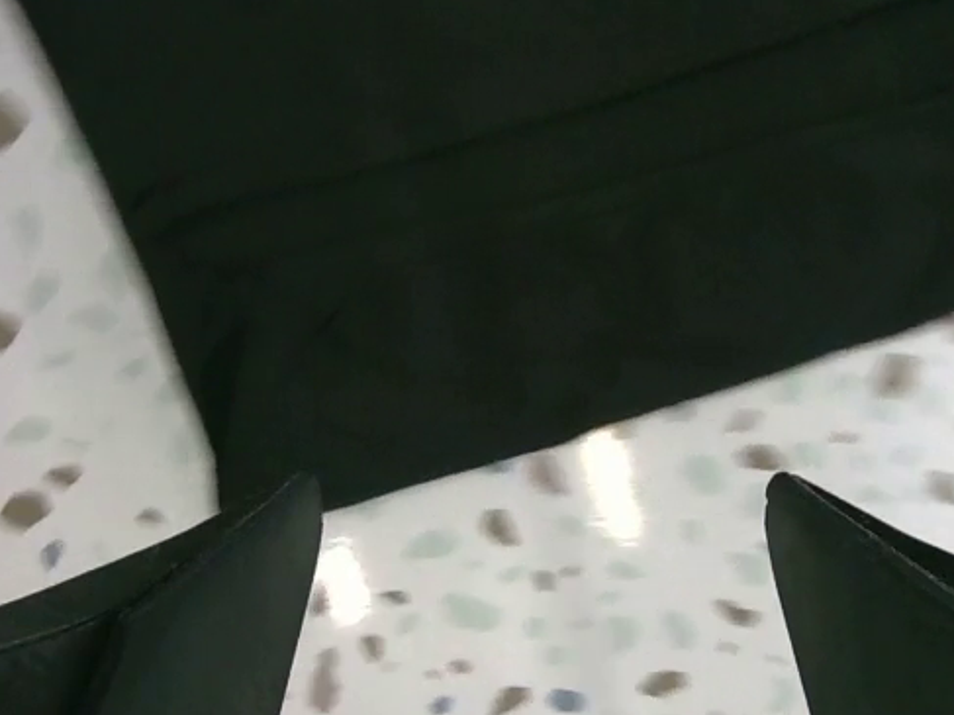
Q1. Would you say the black cloth at pixel (475,192) is left or right of the gripper?
[A] right
[B] left
A1. B

Q2. If I'm looking through this camera, how far away is the black cloth at pixel (475,192)?
[A] 30.2 centimeters
[B] 56.9 centimeters
A2. A

